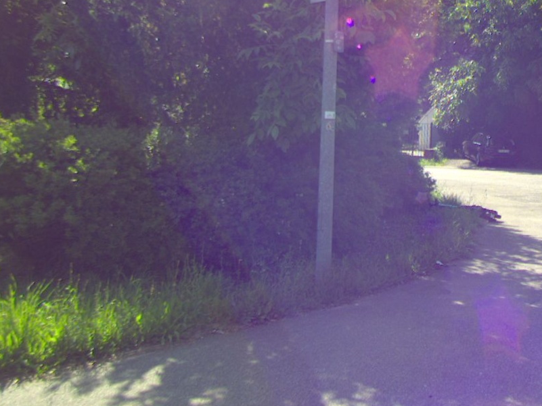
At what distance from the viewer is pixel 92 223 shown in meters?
6.61

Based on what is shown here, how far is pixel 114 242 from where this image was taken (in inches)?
267

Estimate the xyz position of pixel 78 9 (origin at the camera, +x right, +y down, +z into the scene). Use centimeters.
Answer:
(-230, -229, 858)

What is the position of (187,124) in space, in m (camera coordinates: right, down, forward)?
(-0.96, -0.91, 8.26)

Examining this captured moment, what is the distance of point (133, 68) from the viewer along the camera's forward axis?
8554 millimetres

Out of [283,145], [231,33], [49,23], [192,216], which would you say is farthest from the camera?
[49,23]

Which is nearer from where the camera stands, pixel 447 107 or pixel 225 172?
pixel 225 172

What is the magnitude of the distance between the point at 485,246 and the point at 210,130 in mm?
4009

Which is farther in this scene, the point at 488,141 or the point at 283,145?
the point at 488,141

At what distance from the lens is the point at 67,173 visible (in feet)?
21.5

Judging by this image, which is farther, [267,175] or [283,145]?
[283,145]

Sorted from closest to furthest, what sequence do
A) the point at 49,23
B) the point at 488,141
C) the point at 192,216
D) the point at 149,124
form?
1. the point at 192,216
2. the point at 149,124
3. the point at 49,23
4. the point at 488,141

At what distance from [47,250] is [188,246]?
1.42m

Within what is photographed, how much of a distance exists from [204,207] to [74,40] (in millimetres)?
3461

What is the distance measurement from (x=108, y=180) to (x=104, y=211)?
0.97ft

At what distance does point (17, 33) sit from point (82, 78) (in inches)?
233

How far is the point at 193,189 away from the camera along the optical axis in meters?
7.11

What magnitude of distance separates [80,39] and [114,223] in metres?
4.37

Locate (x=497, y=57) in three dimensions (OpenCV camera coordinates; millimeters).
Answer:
(9911, -6149, 28069)

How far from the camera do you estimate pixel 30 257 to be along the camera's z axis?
7.47 metres

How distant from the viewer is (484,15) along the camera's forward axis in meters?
30.7

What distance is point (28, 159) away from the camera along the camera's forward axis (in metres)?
6.56

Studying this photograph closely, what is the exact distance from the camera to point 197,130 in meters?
8.22
